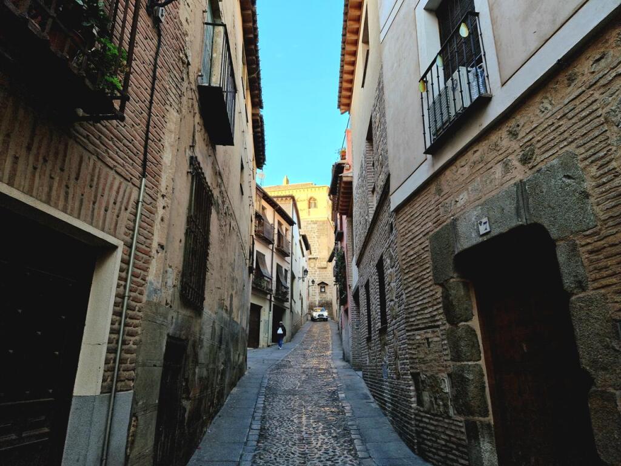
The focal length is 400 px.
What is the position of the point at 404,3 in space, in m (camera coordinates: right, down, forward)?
(1.41, -3.45, 5.99)

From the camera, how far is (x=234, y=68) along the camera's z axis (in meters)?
7.86

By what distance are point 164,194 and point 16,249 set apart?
1583 millimetres

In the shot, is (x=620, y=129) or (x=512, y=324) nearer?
(x=620, y=129)

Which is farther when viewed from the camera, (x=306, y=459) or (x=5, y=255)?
(x=306, y=459)

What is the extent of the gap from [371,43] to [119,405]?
7.69m

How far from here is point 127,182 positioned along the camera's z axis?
11.1 ft

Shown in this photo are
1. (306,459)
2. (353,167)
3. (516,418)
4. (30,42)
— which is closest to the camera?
(30,42)

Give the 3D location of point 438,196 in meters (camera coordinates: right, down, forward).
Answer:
(1.49, -0.42, 4.63)

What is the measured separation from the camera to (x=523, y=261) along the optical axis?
3.86 m

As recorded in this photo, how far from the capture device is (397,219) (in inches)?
225

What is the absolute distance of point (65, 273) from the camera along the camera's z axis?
9.64ft

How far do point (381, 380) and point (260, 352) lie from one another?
33.2ft

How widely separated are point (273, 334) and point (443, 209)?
1982cm

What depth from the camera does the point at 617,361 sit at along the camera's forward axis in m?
2.46

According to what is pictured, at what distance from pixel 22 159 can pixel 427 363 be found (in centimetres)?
434

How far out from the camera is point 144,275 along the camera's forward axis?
3566 mm

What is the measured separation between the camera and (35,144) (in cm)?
238

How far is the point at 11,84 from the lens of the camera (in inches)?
87.7

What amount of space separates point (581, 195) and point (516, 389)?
6.61 ft

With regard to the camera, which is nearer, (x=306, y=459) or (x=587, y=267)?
(x=587, y=267)

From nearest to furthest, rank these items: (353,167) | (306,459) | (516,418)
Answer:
(516,418) < (306,459) < (353,167)

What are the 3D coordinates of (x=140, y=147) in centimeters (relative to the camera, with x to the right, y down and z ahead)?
(-153, -77, 361)
